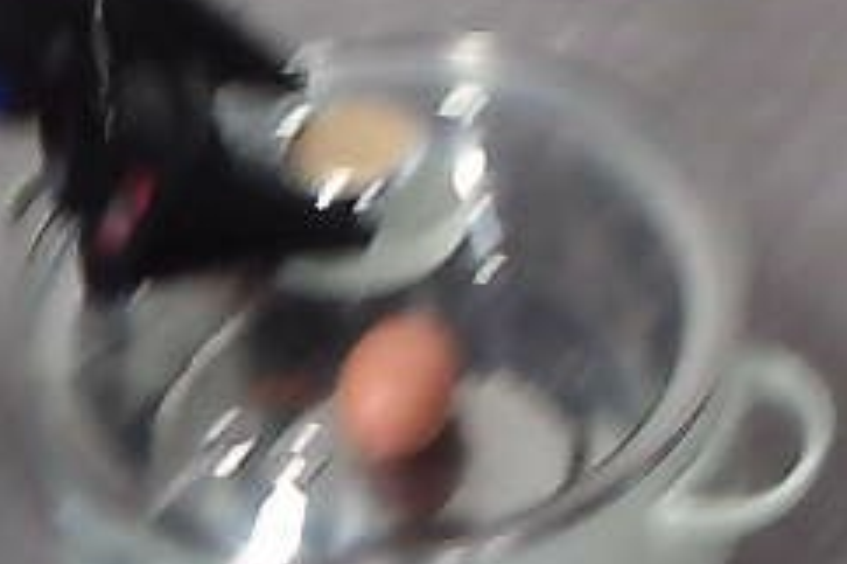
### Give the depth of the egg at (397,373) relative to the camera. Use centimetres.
55.1 cm

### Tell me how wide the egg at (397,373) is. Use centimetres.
4.1 cm

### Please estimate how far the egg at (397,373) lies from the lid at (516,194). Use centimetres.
8.6 cm

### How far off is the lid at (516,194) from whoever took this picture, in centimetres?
58.4 cm

